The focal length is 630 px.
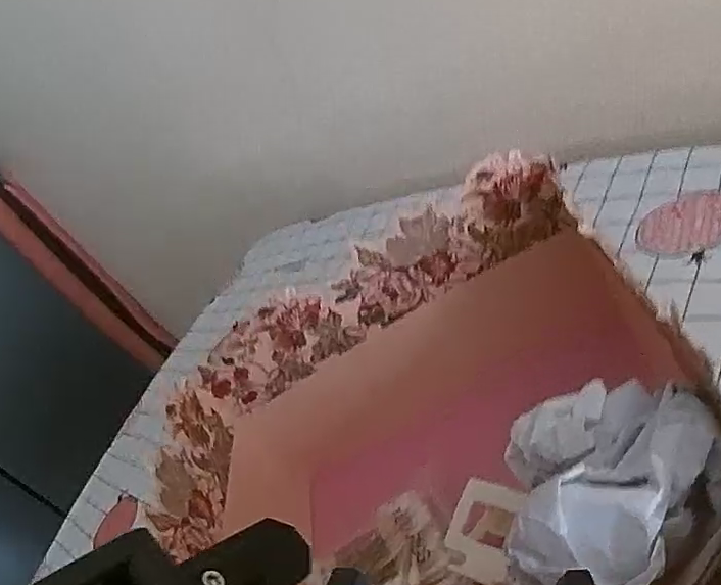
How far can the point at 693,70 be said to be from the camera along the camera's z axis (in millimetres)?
425

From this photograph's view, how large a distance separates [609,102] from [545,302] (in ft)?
0.888

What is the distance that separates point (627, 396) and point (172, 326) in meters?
1.495

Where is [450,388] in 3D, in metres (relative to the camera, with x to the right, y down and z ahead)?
(0.051, 0.054, 0.347)

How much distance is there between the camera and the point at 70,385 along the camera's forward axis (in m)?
1.417

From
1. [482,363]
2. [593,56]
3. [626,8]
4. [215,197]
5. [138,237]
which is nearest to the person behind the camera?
[482,363]

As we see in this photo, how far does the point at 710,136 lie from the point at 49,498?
1483 mm

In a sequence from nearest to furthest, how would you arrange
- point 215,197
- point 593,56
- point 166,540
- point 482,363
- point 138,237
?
1. point 166,540
2. point 482,363
3. point 593,56
4. point 215,197
5. point 138,237

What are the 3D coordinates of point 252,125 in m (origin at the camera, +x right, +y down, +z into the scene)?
(-0.142, -0.219, 0.785)

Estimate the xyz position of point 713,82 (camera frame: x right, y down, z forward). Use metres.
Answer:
(0.266, -0.180, 0.420)

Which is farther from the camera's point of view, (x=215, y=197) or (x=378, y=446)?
(x=215, y=197)

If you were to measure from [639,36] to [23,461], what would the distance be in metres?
1.442

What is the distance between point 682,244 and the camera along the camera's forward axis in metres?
0.347

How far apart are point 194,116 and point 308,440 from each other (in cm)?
61.5

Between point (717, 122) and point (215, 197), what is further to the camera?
point (215, 197)

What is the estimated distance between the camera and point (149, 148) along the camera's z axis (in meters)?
0.960

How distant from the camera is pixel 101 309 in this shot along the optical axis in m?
1.507

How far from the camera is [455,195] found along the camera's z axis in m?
0.291

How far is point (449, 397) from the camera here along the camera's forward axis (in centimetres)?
34.9

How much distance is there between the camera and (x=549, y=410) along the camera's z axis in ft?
0.641

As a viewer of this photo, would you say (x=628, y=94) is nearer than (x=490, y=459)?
No

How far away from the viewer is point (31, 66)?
0.946 metres

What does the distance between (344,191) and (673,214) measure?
480 mm
